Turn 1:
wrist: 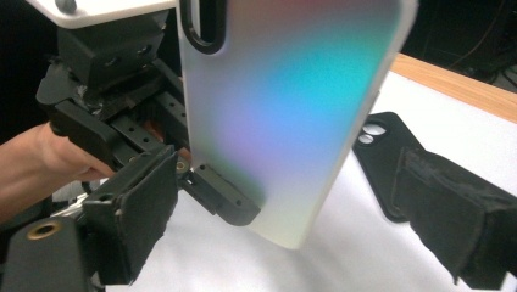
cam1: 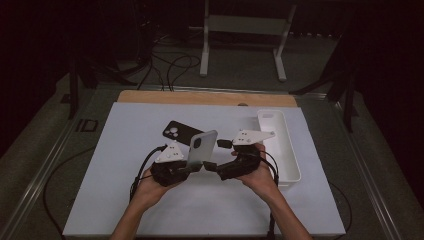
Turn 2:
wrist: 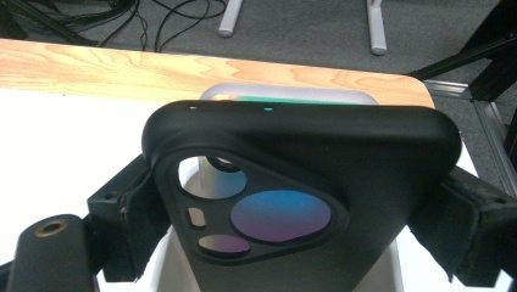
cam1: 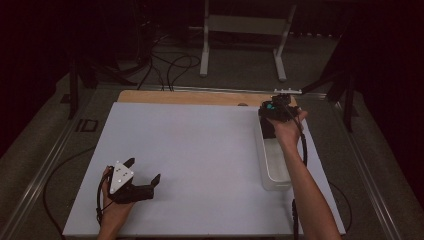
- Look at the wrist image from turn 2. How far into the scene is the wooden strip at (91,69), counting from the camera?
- approx. 32.0 cm
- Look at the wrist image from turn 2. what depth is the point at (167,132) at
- approx. 6.3 cm
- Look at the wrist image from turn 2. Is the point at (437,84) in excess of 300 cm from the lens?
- nope
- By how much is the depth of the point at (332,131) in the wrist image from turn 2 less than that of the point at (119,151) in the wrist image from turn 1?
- 6.7 cm
